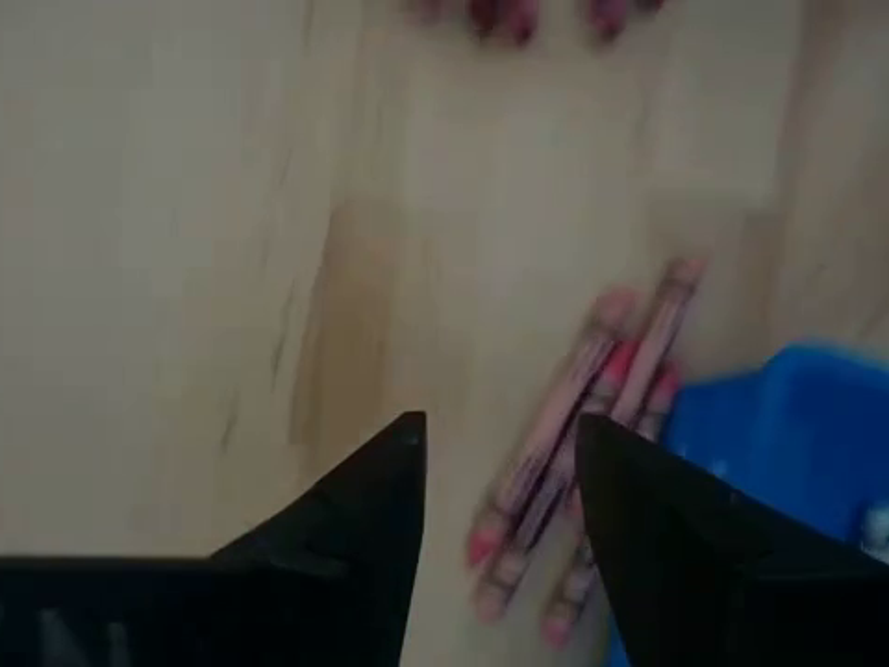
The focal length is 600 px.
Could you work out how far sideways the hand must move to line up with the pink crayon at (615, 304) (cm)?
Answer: Right 3.8 cm.
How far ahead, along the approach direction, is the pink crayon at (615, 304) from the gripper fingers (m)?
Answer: 0.076 m.
